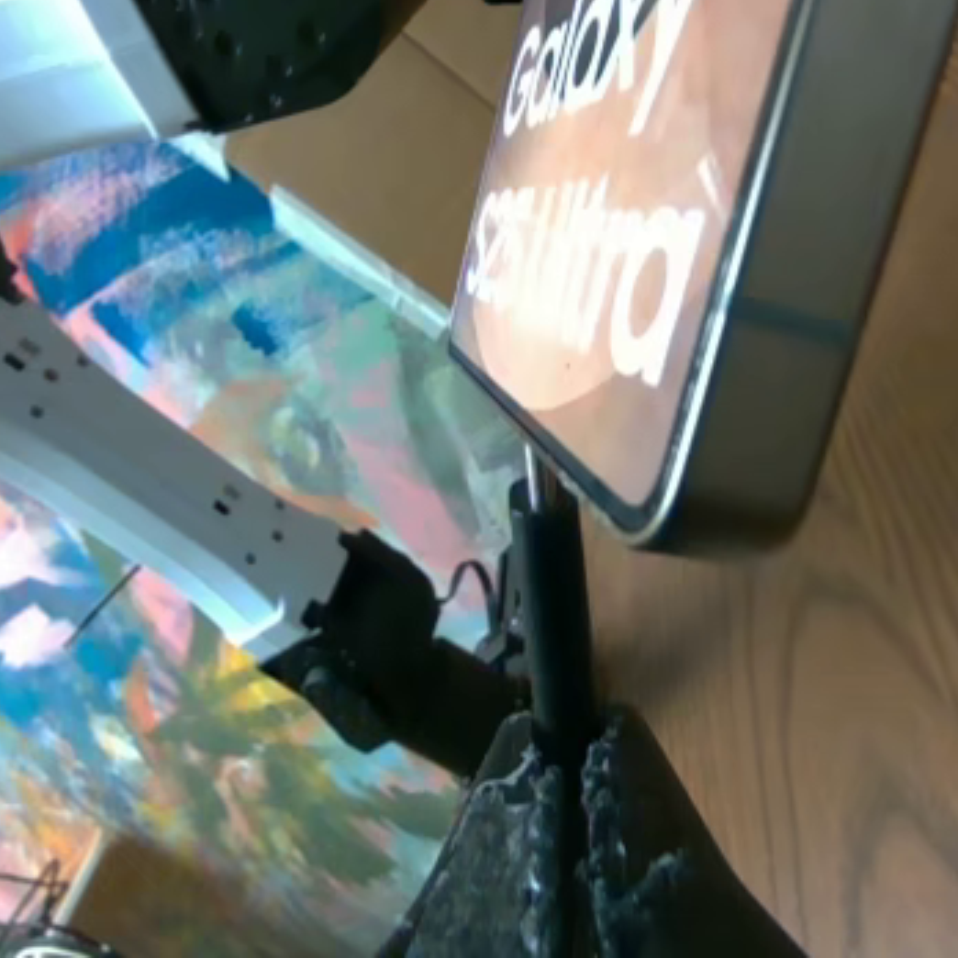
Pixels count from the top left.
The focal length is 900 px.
Under 5 cm from my fingertips to the phone? Write 1 for yes and 0 for no.
0
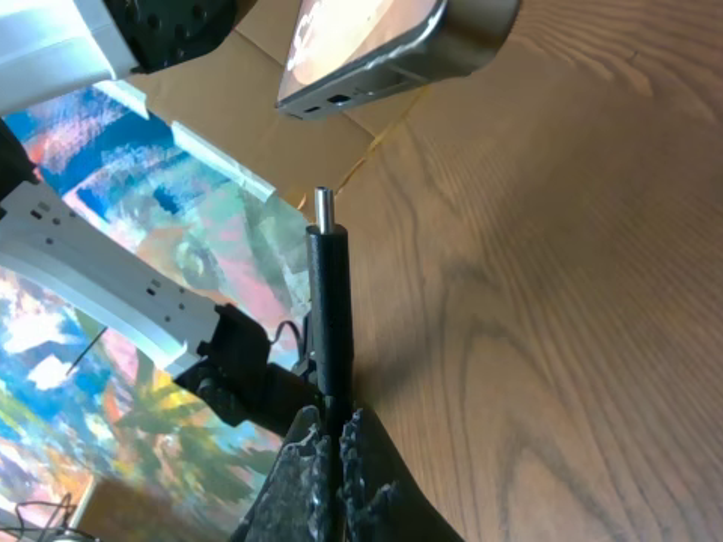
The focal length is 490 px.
Under 10 cm from my fingertips to the phone at pixel [375, 47]? Write 1 for yes and 0 for no.
1
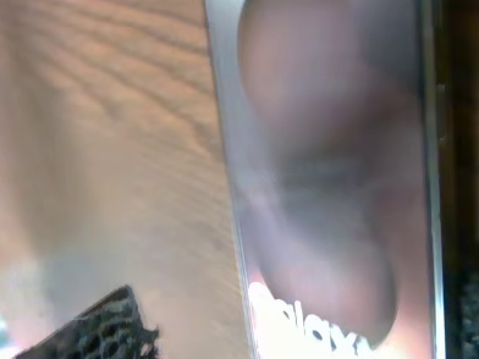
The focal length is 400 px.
Under 3 cm from my fingertips to the phone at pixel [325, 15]? Write 1 for yes and 0 for no.
0
